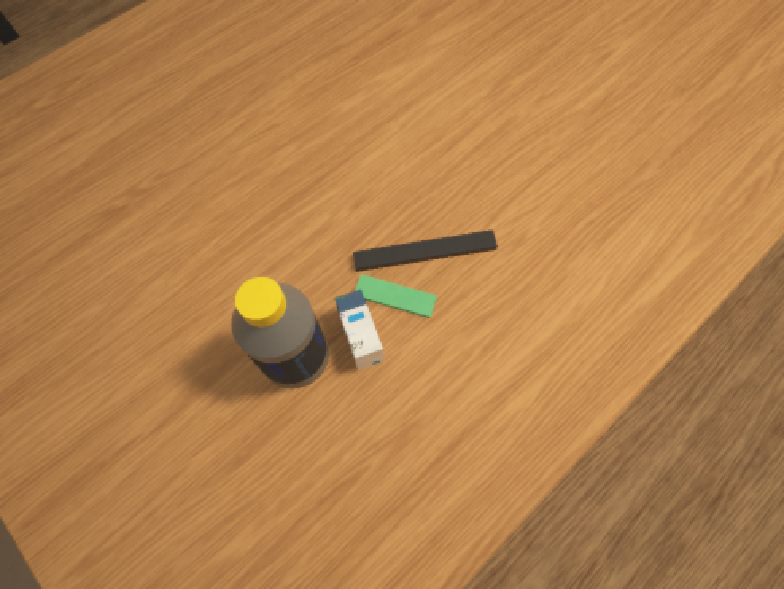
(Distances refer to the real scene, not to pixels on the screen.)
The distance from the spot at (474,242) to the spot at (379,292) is 98 millimetres.
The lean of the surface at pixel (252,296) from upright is 90 deg.
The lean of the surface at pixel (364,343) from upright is 89 deg.
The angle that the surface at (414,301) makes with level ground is 1 deg.
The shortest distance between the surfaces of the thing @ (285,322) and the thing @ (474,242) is 64 millimetres.
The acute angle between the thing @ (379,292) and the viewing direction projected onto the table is 68 deg.
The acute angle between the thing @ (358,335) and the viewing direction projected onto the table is 15 deg.
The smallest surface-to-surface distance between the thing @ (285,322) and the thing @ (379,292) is 43 millimetres.
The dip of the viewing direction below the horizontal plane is 65 deg.
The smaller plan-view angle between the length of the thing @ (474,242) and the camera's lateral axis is 9 deg.
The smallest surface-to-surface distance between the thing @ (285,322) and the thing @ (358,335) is 17 millimetres.
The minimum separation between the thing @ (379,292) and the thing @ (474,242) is 5 millimetres.
